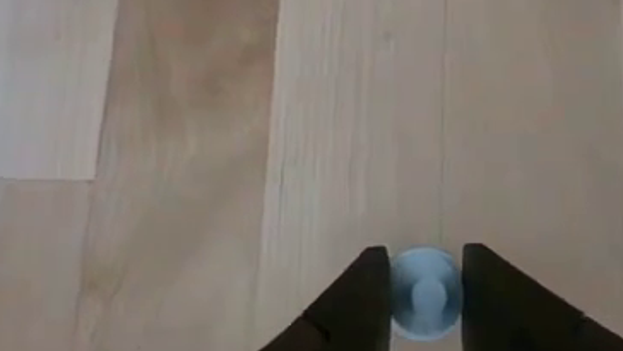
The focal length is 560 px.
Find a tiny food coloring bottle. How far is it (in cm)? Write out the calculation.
Location: (423, 290)
Edge pixels: (425, 247), (429, 339)
Span in pixels = √((429 − 425)² + (339 − 247)²) = 92 px
Actual span ≈ 1.6 cm
Distance = focal length × actual span / span in pixels = 560 × 1.6 / 92 = 9.7 cm
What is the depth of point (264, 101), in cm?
15.1
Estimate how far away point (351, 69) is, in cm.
15.1
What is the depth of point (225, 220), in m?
0.15
